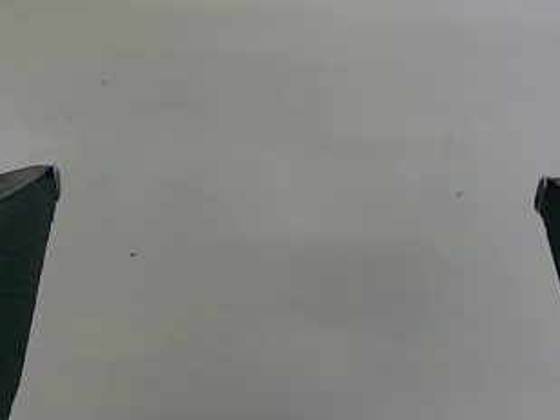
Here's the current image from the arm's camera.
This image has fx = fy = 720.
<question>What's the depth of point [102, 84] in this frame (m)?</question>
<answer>Somewhere near 0.185 m.</answer>
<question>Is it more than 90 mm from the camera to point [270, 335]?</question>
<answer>Yep</answer>
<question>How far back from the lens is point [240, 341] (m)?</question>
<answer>About 0.134 m from the camera.</answer>
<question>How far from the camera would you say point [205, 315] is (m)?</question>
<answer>Looks like 0.136 m.</answer>
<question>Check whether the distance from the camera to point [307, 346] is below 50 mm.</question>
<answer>Nope</answer>
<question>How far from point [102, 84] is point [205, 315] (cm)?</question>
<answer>That's roughly 7.9 cm.</answer>
